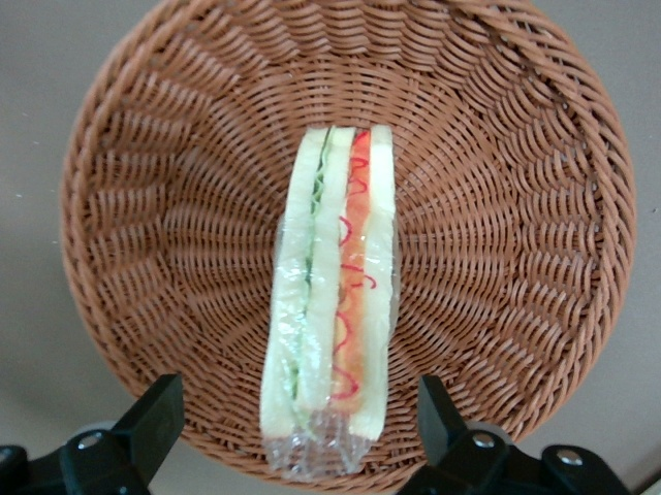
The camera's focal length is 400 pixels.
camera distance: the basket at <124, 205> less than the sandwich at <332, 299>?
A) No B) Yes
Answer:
A
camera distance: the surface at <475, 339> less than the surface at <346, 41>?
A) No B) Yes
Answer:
A
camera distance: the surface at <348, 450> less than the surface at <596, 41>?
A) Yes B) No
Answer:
A
